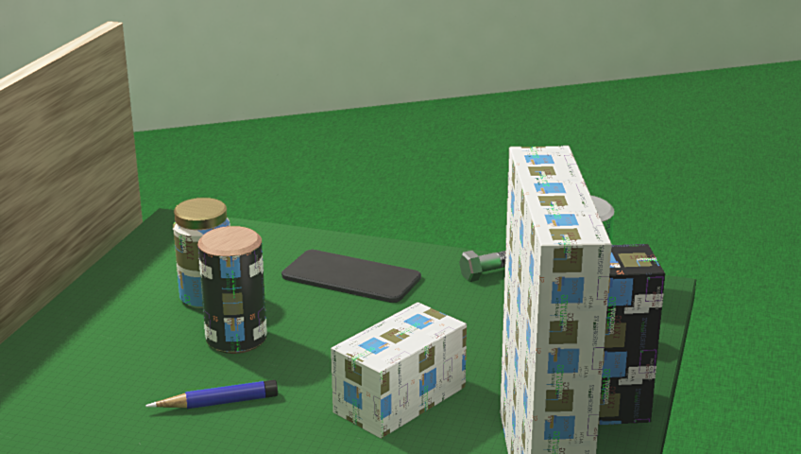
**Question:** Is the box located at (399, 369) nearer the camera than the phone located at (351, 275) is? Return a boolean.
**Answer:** true

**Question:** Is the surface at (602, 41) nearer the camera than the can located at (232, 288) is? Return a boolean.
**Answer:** false

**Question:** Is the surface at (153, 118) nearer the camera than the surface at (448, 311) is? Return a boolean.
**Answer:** false

